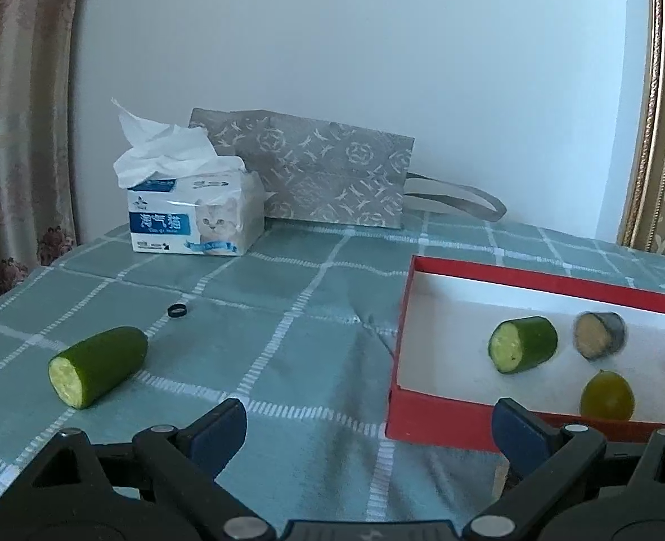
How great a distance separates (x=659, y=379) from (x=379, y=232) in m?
0.354

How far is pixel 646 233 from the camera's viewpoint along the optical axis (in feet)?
2.054

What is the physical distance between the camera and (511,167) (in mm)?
745

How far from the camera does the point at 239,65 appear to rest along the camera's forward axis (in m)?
0.784

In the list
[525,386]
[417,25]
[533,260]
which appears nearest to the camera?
[525,386]

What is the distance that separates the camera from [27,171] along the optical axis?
30.22 inches

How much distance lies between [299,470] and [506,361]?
0.150 metres

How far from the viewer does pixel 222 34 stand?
0.766 metres

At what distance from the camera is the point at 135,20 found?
2.572ft

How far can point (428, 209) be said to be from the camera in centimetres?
64.1

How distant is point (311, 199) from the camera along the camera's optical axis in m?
0.512

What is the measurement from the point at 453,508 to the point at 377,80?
0.748m

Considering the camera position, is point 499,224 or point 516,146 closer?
point 499,224

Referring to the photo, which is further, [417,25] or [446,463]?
[417,25]

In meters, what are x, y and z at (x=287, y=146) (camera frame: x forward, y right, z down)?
(0.509, -0.058, -0.155)

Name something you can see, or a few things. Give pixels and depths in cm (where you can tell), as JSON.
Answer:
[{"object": "grey patterned bag", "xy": [317, 173], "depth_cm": 51.3}, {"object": "red box", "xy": [542, 280], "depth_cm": 33.9}, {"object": "tissue pack", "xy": [197, 215], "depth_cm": 40.3}, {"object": "small black ring", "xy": [178, 309]}]

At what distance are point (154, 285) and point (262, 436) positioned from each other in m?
0.208

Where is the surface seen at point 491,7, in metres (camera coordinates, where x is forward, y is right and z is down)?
(0.644, 0.286, -0.508)
